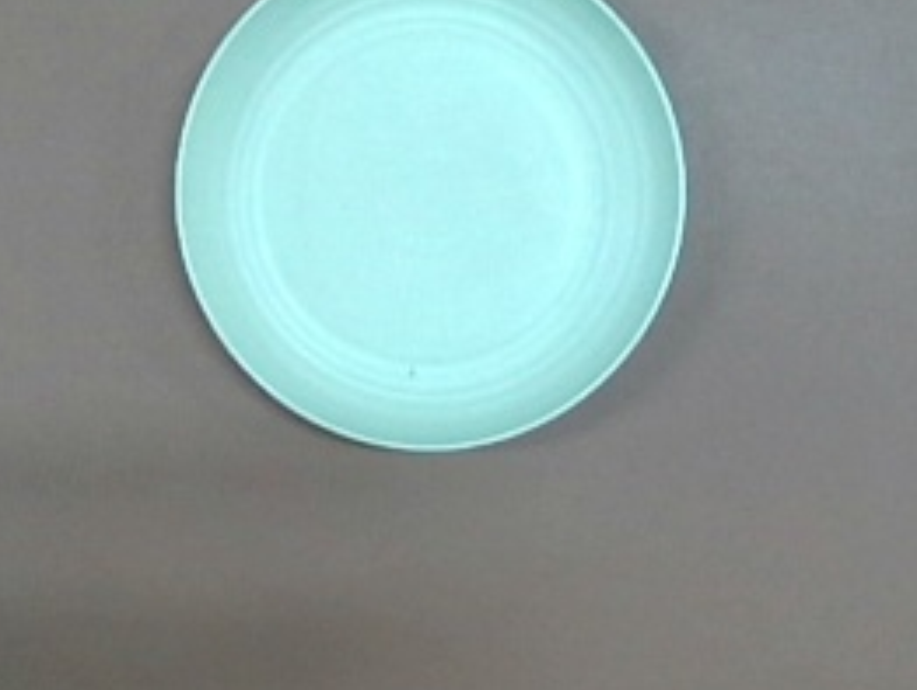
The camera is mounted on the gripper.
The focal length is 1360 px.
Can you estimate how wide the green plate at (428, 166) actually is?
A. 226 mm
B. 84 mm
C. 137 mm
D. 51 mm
A.
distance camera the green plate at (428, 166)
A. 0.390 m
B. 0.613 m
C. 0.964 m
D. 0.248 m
B.
